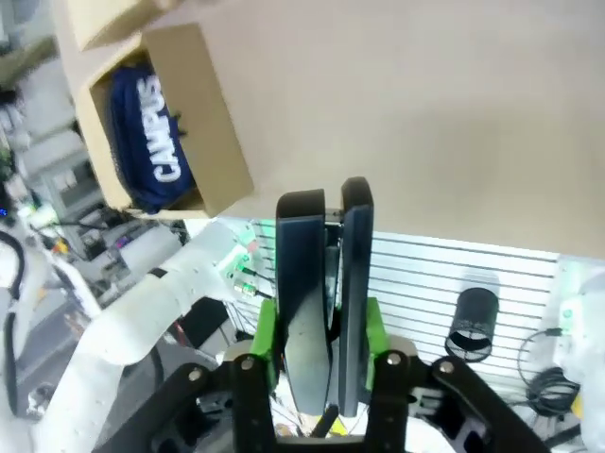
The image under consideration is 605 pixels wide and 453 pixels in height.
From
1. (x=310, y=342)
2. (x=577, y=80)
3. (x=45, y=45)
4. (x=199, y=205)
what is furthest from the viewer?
(x=45, y=45)

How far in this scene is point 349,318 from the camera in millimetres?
136

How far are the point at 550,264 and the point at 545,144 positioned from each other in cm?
26.6

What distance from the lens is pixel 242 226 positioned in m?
0.725

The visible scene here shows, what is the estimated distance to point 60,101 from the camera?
2352 mm

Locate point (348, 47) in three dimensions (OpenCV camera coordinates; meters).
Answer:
(0.043, -0.176, 0.287)

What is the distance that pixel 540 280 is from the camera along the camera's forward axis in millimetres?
430

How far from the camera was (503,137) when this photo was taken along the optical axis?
0.256 metres

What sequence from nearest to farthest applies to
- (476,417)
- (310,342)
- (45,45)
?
(476,417) < (310,342) < (45,45)

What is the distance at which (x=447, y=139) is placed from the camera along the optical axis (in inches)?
11.29

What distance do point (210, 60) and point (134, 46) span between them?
3.90 inches

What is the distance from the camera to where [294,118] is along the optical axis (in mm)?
362

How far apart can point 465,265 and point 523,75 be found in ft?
1.135

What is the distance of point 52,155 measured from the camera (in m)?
2.484

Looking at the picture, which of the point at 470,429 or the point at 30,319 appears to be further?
the point at 30,319

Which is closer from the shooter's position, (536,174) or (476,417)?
(476,417)

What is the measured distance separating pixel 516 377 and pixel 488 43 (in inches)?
24.06

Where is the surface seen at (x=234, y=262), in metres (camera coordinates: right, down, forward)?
(-0.147, 0.066, 0.724)

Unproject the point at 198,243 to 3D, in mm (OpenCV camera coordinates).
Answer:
(-227, 23, 719)

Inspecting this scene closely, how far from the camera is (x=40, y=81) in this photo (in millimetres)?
2421

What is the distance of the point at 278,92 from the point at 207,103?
9.0 cm

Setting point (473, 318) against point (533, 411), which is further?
point (533, 411)

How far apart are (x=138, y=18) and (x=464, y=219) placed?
458mm
